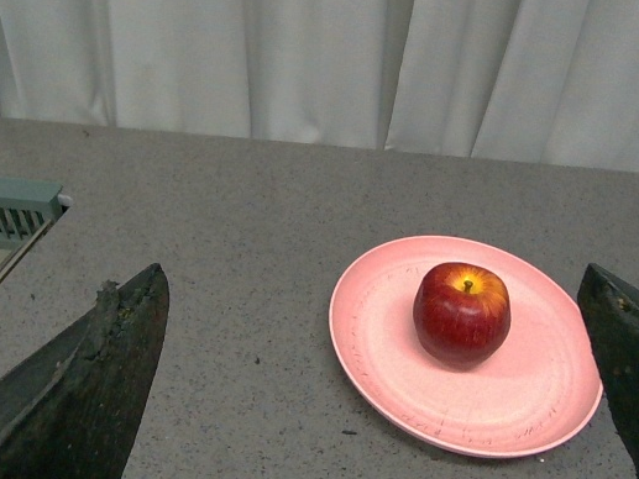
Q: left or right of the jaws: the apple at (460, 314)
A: right
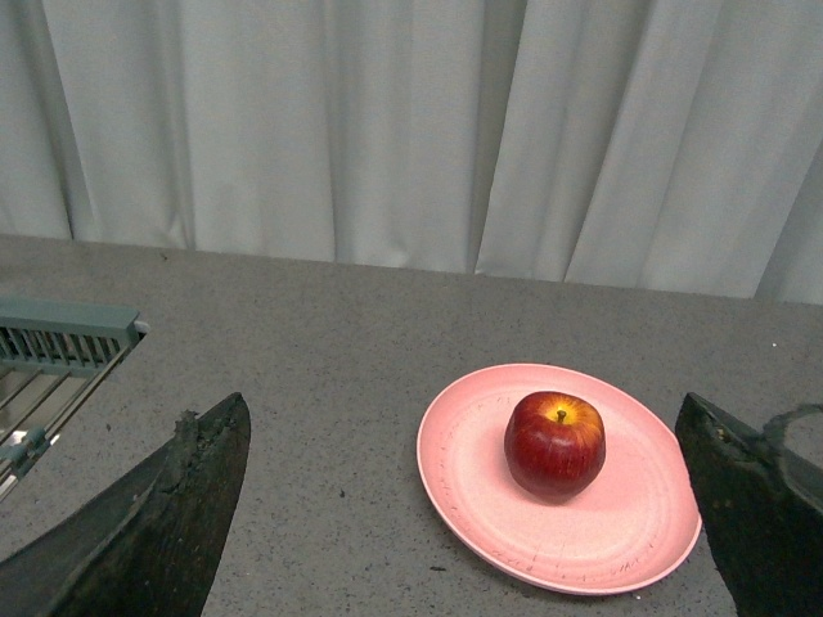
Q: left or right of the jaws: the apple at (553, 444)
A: right
